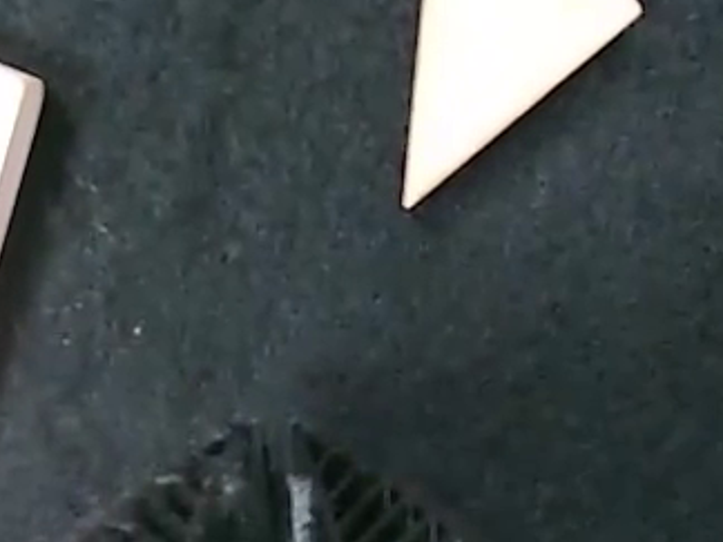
[request] Give the depth of the spot at pixel (309,166) relative to the camera. Answer in a sentence.
[reply] The estimated depth of the spot at pixel (309,166) from the camera is 126 millimeters.
[request] If I'm looking through this camera, how far away is the spot at pixel (380,527)? Answer in a sentence.
[reply] Looking through the camera, the spot at pixel (380,527) is about 109 millimeters away.
[request] Can you tell how far the spot at pixel (12,371) is from the camera? Answer in a sentence.
[reply] In camera coordinates, the spot at pixel (12,371) has a depth of 128 millimeters.
[request] So how far away from us is the spot at pixel (139,65) in this picture? Answer in a sentence.
[reply] From the lens, the spot at pixel (139,65) is about 123 millimeters away.
[request] How far back from the lens is the spot at pixel (574,12)? Answer in a sentence.
[reply] From the lens, the spot at pixel (574,12) is about 117 millimeters away.
[request] Tell me the distance from the camera to the spot at pixel (442,471). Answer in a sentence.
[reply] The distance between the lens and the spot at pixel (442,471) is 132 millimeters.
[request] What's the camera's distance to the spot at pixel (411,45)? Answer in a sentence.
[reply] The distance from the camera to the spot at pixel (411,45) is 124 millimeters.
